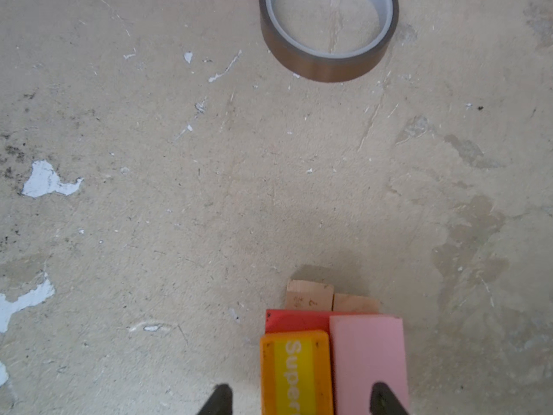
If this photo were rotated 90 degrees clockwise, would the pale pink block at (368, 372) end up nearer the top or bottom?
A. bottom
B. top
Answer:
A
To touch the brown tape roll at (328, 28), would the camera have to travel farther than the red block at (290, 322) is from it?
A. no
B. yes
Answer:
B
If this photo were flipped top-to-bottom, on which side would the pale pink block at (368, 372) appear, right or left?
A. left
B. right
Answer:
B
